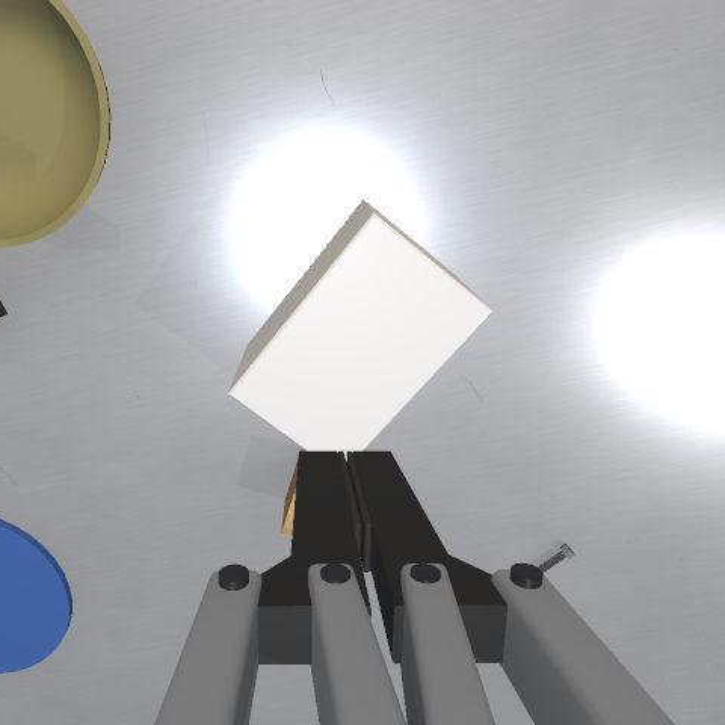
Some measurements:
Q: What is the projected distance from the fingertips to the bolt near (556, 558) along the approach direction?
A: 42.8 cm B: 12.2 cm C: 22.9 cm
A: B: 12.2 cm
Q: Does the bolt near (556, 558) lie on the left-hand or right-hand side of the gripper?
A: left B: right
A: B: right
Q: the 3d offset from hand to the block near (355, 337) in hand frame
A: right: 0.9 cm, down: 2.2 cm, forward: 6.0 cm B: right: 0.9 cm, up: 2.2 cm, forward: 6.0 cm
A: B: right: 0.9 cm, up: 2.2 cm, forward: 6.0 cm
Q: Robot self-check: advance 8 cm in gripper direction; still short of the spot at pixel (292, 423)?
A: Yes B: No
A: B: No
